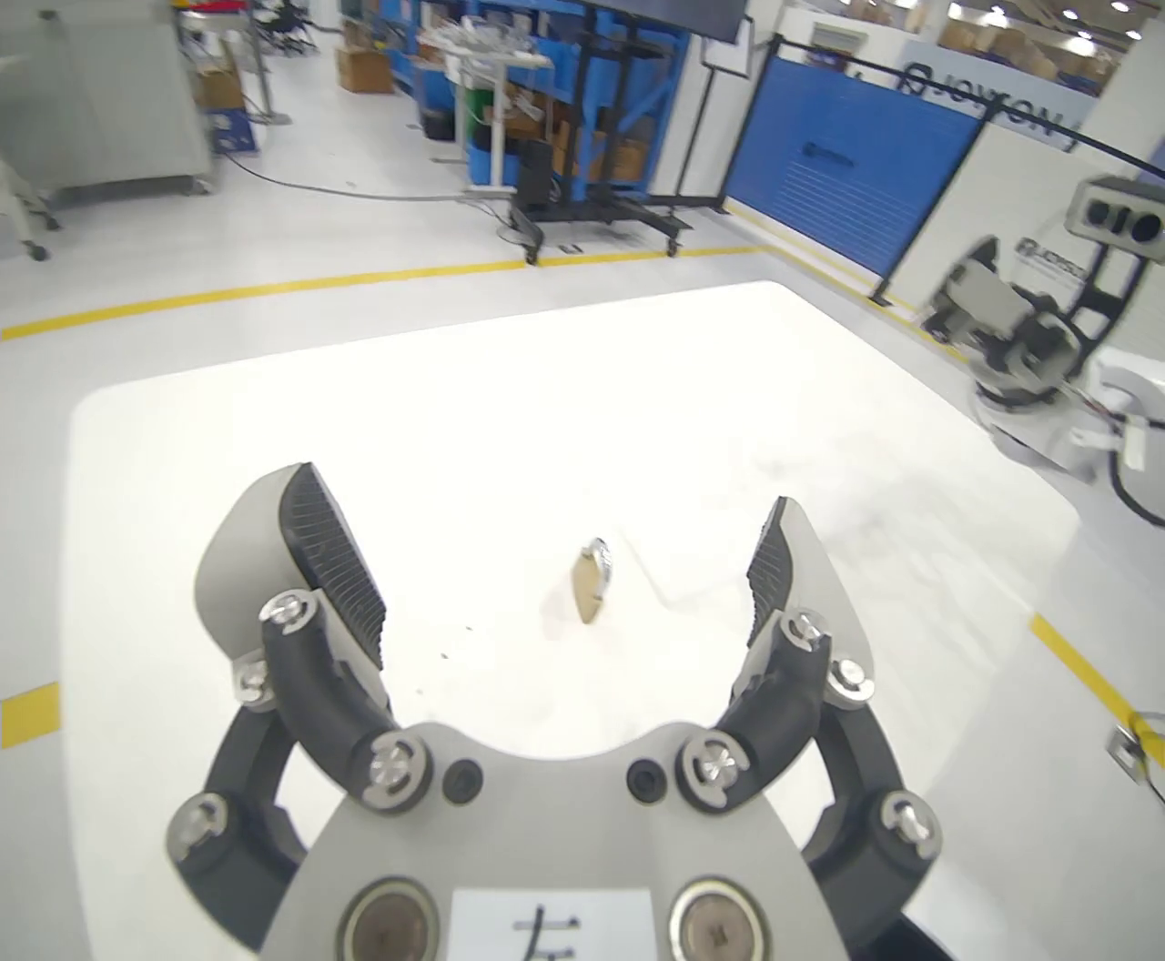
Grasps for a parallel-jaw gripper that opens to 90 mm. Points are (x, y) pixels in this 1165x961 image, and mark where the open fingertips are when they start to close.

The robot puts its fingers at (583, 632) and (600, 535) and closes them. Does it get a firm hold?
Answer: Yes

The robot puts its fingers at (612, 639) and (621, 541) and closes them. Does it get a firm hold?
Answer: No

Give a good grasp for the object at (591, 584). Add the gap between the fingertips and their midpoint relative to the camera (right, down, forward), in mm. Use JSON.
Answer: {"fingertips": [[563, 582], [618, 572]], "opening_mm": 41, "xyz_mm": [18, 67, 302]}

